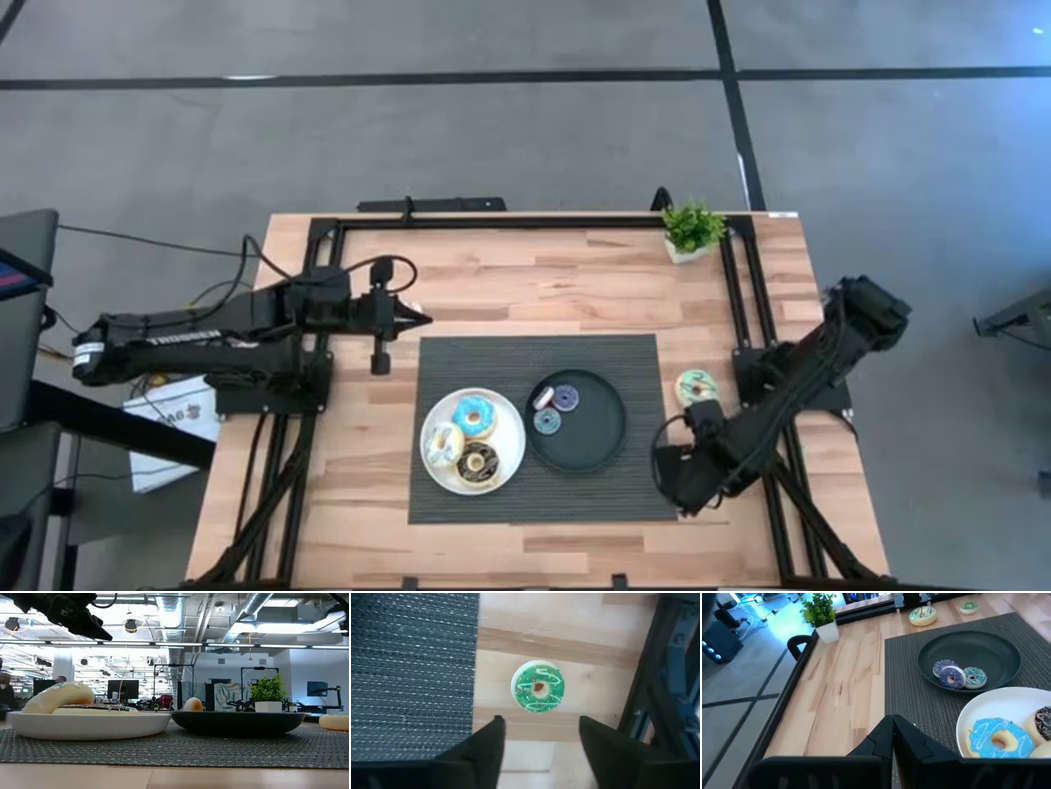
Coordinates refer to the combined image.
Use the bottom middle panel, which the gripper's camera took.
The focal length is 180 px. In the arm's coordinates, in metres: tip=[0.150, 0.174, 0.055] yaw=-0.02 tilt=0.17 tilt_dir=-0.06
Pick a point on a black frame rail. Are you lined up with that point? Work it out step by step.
Black frame rail: at (664, 675)
Where the gripper would land: (528, 692)
Gap right in the picture: about 0.124 m
Gap up in the picture: about 0.014 m
Picture right, in the arm's axes = (cos(yaw), sin(yaw)) = (cos(-0.02), sin(-0.02)) = (1.000, -0.020)
Picture up, in the arm's axes = (-sin(yaw), cos(yaw)) = (0.020, 1.000)
Move = gap right * picture right + gap up * picture up = 0.124 * (1.000, -0.020) + 0.014 * (0.020, 1.000) = (0.124, 0.012) m
Target = tip + move = (0.150, 0.174) + (0.124, 0.012) = (0.274, 0.186) m
Distance to move = sqrt(0.124^2 + 0.012^2) = 0.125 m
Lined up (within 0.02 m)? 0.125 >= 0.02, so no
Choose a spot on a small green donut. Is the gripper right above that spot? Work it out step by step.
Small green donut: at (538, 693)
Where the gripper would land: (528, 692)
Gap right in the picture: about 0.010 m
Gap up in the picture: about -0.002 m
Picture right, in the arm's axes = (cos(yaw), sin(yaw)) = (cos(-0.02), sin(-0.02)) = (1.000, -0.020)
Picture up, in the arm's axes = (-sin(yaw), cos(yaw)) = (0.020, 1.000)
Move = gap right * picture right + gap up * picture up = 0.010 * (1.000, -0.020) + (-0.002) * (0.020, 1.000) = (0.010, -0.002) m
Target = tip + move = (0.150, 0.174) + (0.010, -0.002) = (0.160, 0.172) m
Distance to move = sqrt(0.010^2 + (-0.002)^2) = 0.010 m
Lined up (within 0.02 m)? 0.010 < 0.02, so yes
